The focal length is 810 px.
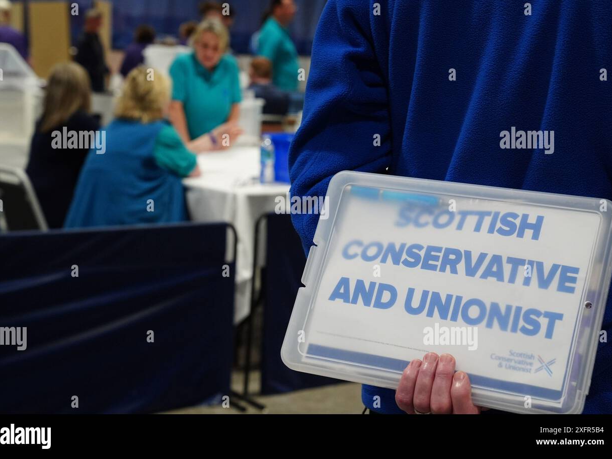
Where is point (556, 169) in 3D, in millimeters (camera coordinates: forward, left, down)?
(967, -301, -72)

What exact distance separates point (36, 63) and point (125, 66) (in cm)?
300

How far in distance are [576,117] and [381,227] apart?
26 centimetres

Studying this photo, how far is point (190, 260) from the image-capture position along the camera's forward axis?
3123 mm

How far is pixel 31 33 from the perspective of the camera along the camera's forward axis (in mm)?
11013

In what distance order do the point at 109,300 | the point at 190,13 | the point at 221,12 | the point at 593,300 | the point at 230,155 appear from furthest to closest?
the point at 190,13, the point at 221,12, the point at 230,155, the point at 109,300, the point at 593,300

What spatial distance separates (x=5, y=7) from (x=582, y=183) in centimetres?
879

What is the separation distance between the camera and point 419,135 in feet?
3.41

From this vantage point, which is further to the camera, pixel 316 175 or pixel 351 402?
pixel 351 402

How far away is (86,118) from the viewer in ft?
13.2

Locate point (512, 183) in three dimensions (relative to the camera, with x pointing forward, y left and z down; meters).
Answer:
(1.01, -0.26, -0.06)

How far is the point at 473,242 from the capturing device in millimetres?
904

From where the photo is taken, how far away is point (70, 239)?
2.76 metres

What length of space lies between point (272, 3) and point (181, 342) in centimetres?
550

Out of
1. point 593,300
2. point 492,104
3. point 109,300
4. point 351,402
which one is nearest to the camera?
point 593,300

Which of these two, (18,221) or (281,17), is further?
(281,17)

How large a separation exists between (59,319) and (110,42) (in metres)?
9.87

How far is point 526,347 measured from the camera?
84 cm

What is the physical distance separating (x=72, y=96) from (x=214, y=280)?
4.61 ft

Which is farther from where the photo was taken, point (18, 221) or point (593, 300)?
point (18, 221)

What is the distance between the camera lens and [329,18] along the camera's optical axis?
3.54 ft

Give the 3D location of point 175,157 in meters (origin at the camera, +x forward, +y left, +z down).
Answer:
(3.73, 0.60, -0.33)

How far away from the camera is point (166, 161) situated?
3.70 meters
